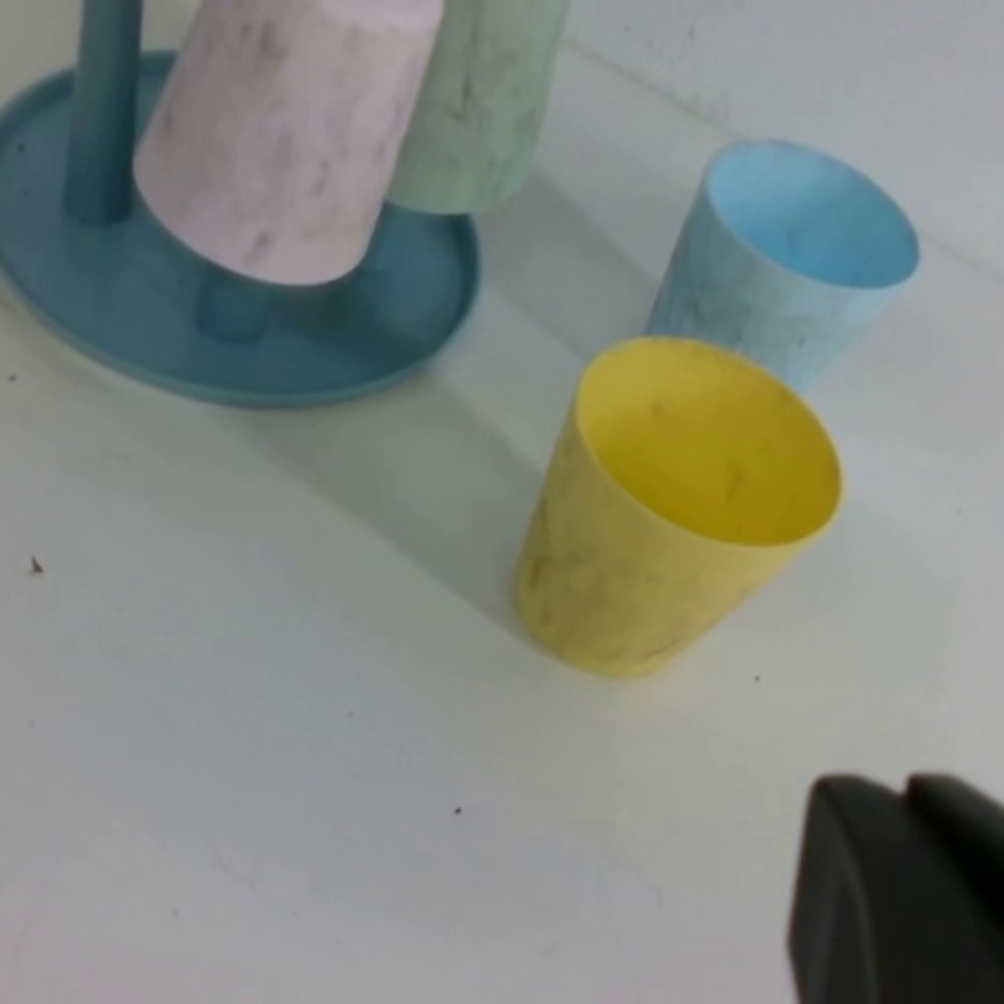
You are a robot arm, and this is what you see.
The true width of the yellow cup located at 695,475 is 2.7 in.
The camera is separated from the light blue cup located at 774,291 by 16.0 in.
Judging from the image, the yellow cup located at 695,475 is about 3.9 in long.
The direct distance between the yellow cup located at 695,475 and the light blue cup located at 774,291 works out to 2.7 in.
